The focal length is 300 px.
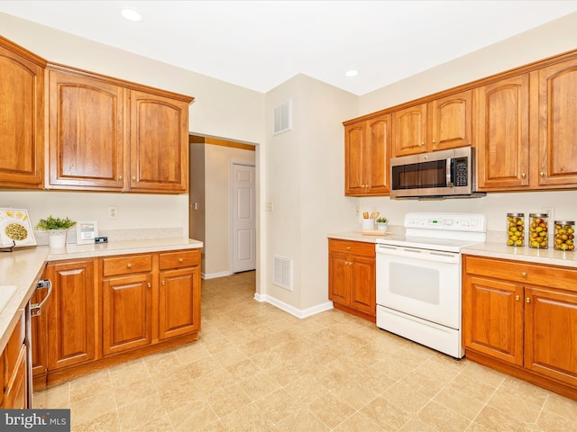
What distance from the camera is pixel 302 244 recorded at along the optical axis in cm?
340

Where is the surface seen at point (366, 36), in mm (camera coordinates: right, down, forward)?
(698, -1610, 2652)

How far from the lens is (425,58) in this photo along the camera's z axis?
3037 millimetres

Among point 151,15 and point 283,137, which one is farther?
point 283,137

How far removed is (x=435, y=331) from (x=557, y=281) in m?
0.98

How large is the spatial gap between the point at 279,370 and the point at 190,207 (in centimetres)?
384

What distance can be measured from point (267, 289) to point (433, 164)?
2.48 m

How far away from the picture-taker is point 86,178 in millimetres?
2361

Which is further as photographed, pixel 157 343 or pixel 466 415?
pixel 157 343

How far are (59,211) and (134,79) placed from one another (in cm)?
142

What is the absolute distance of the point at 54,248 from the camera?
229 cm

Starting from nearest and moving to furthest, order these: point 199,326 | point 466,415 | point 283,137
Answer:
point 466,415, point 199,326, point 283,137

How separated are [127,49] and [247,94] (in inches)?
53.9

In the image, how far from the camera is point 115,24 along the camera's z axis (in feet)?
8.09

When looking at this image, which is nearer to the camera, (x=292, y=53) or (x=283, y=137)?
(x=292, y=53)

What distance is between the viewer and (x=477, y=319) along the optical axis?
2.34 m

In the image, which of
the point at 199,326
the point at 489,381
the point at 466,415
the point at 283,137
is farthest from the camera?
the point at 283,137

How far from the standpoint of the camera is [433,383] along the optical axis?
2.12m

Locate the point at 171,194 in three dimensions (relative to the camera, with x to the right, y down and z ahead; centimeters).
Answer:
(-122, -22, 310)

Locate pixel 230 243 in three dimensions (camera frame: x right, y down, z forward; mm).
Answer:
(-1049, 496, 5348)

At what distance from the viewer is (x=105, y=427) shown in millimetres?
1700

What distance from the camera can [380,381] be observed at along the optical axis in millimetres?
2152

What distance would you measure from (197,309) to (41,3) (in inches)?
106
